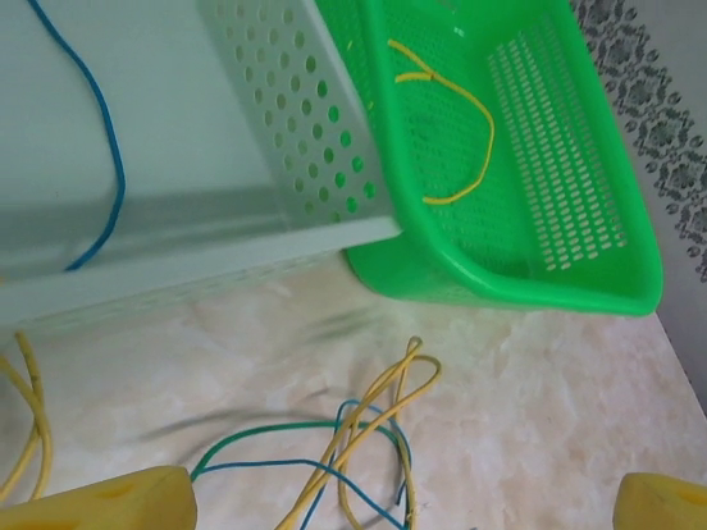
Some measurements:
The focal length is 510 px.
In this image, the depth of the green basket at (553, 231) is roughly 432 millimeters.
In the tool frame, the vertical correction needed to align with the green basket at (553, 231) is 56 millimeters down.
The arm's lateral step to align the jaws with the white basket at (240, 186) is 94 millimeters to the left.
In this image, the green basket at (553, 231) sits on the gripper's right.
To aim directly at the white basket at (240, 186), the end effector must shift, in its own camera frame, up.
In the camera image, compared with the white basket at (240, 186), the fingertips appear lower.
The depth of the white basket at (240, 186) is 285 millimeters.
